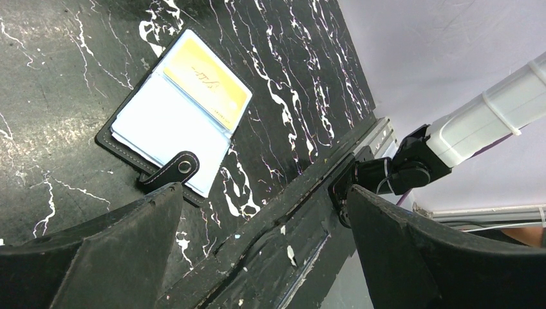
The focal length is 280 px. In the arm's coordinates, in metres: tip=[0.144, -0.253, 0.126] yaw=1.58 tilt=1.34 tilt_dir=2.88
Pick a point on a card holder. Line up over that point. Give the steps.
Card holder: pixel (181, 167)
Where the gripper would land: (157, 211)
Offset right in the image: about -0.003 m
Offset up in the image: about 0.029 m
Image right, in the arm's axes = (cos(yaw), sin(yaw)) = (cos(1.58), sin(1.58)) = (-0.009, 1.000)
Image up, in the arm's axes = (-sin(yaw), cos(yaw)) = (-1.000, -0.009)
Move = offset right * image right + offset up * image up = -0.003 * (-0.009, 1.000) + 0.029 * (-1.000, -0.009) = (-0.029, -0.003) m
Goal = tip + move = (0.144, -0.253) + (-0.029, -0.003) = (0.115, -0.256) m
Distance to move = sqrt((-0.029)^2 + (-0.003)^2) = 0.029 m
Lined up before moving (within 0.02 m)? 0.029 >= 0.02, so no
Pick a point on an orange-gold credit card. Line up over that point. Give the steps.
Orange-gold credit card: pixel (196, 70)
Where the gripper would land: (157, 211)
Offset right in the image: about 0.014 m
Offset up in the image: about 0.138 m
Image right, in the arm's axes = (cos(yaw), sin(yaw)) = (cos(1.58), sin(1.58)) = (-0.009, 1.000)
Image up, in the arm's axes = (-sin(yaw), cos(yaw)) = (-1.000, -0.009)
Move = offset right * image right + offset up * image up = 0.014 * (-0.009, 1.000) + 0.138 * (-1.000, -0.009) = (-0.138, 0.013) m
Goal = tip + move = (0.144, -0.253) + (-0.138, 0.013) = (0.006, -0.240) m
Distance to move = sqrt((-0.138)^2 + 0.013^2) = 0.139 m
Lined up before moving (within 0.02 m)? 0.139 >= 0.02, so no
